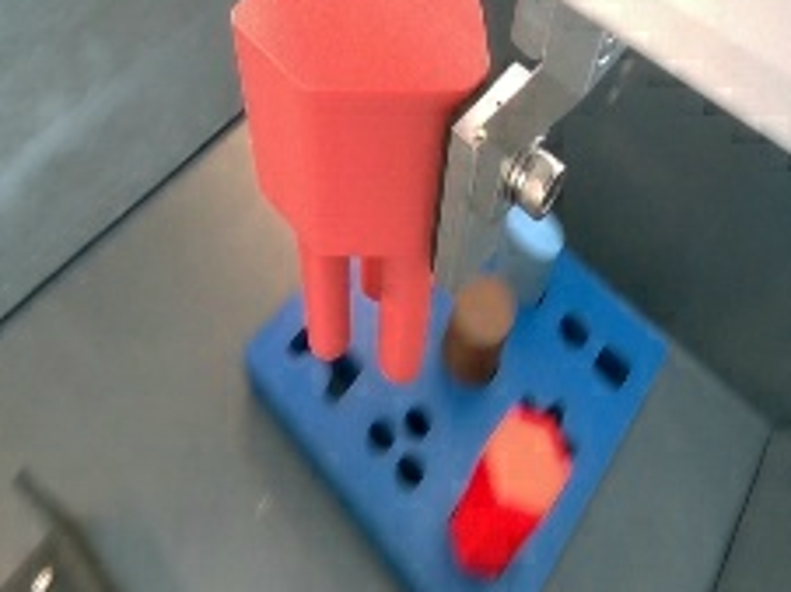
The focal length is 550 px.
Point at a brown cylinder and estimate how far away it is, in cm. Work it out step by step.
Location: (484, 313)
Opposite edges: (449, 320), (506, 339)
Size in pixels = √((506 − 449)² + (339 − 320)²) = 60 px
True size ≈ 3.7 cm
Distance = focal length × true size ÷ size in pixels = 550 × 3.7 ÷ 60 = 33.9 cm
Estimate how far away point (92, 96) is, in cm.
48.9
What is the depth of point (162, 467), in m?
0.415
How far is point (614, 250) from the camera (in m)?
0.477
